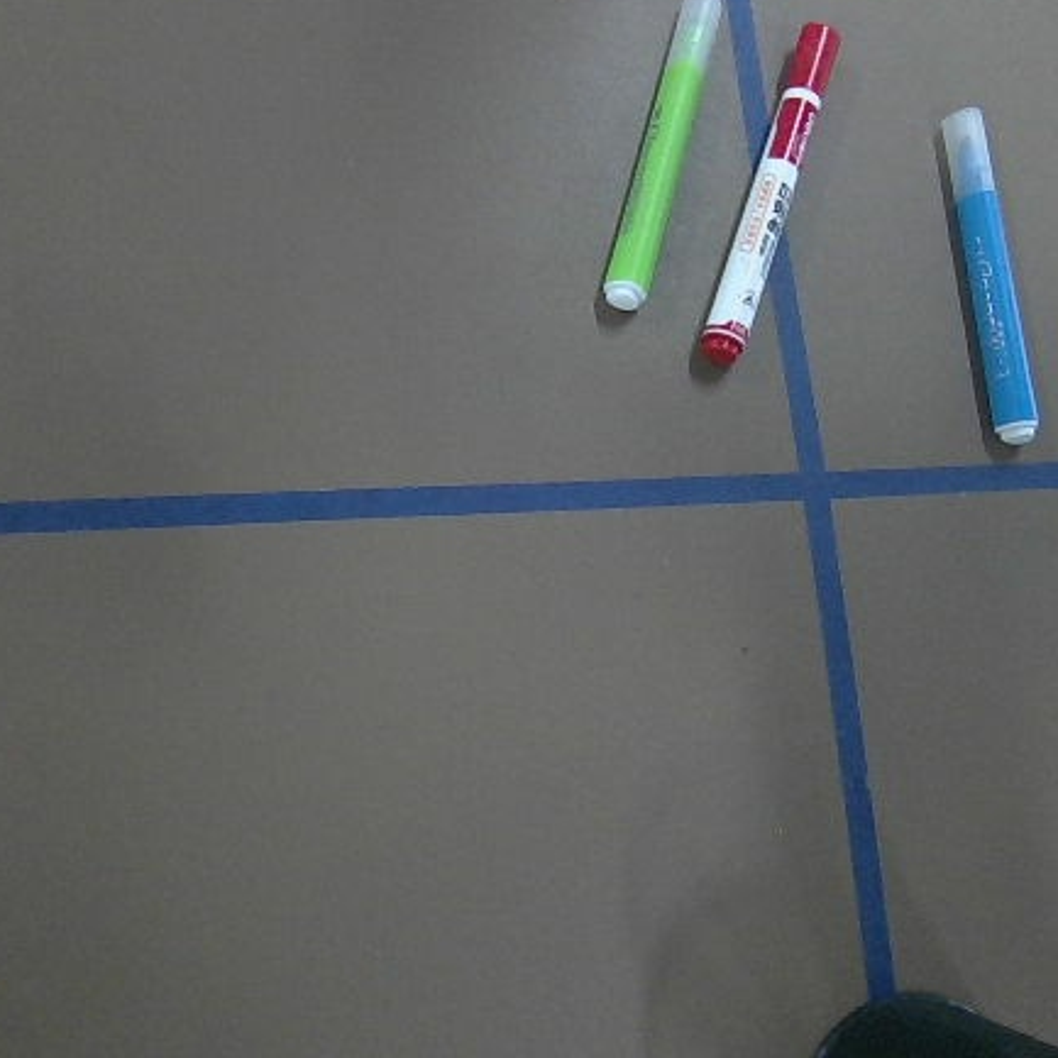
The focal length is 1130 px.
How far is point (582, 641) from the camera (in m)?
0.377
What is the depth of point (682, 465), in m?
0.398
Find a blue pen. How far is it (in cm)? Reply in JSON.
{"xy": [1007, 375], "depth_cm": 41.9}
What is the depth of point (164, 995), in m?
0.329
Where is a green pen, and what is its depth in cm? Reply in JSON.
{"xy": [678, 98], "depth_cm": 41.8}
